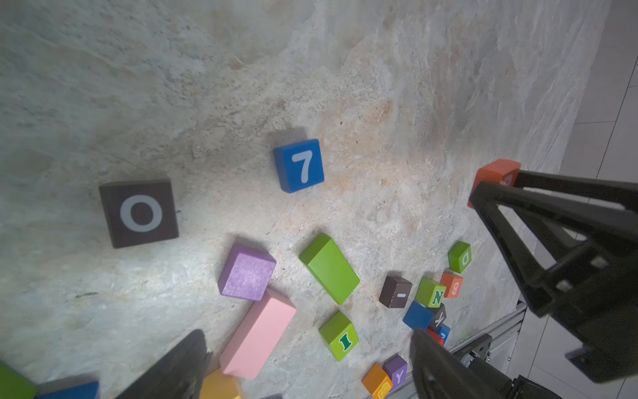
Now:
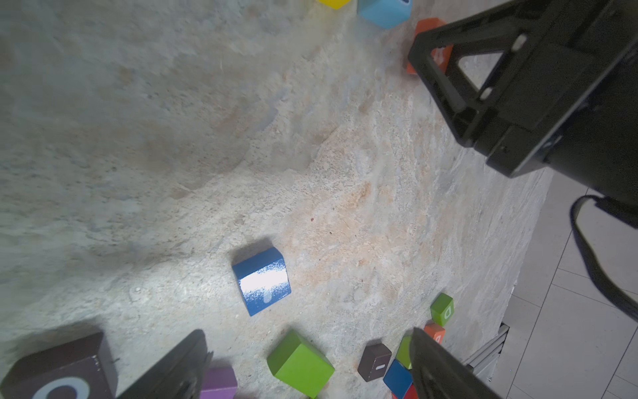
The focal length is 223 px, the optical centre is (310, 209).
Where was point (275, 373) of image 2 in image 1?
[308, 264]
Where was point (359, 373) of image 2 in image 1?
[380, 303]
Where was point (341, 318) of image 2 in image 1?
[364, 236]
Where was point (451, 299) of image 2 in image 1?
[468, 246]
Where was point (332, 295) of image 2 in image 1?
[357, 208]
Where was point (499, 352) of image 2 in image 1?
[518, 331]
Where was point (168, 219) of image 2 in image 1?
[225, 87]
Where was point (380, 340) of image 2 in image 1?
[400, 274]
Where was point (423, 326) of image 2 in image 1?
[440, 273]
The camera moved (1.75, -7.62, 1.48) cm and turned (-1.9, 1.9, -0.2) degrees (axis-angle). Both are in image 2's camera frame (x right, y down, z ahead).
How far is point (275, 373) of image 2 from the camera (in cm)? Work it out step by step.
Same point in image 1: (308, 264)
Lens distortion: small, but non-square pixels can throw off triangulation
Depth by eye ~ 16.0 cm
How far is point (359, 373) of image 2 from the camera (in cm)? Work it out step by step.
Same point in image 1: (380, 303)
Lens distortion: small, but non-square pixels can throw off triangulation
Depth by eye ~ 24.0 cm
